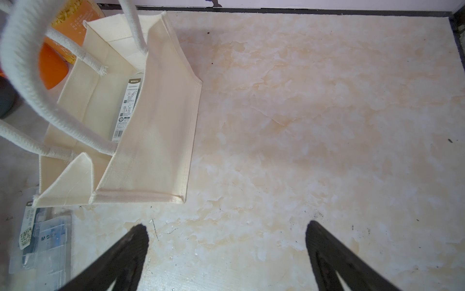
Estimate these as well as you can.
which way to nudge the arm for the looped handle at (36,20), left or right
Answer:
Left.
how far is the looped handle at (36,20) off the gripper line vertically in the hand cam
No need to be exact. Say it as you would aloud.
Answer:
Up one hundred one millimetres.
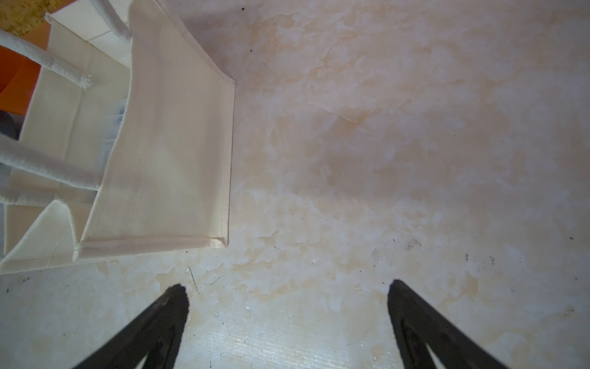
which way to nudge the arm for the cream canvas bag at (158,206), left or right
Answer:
Left.
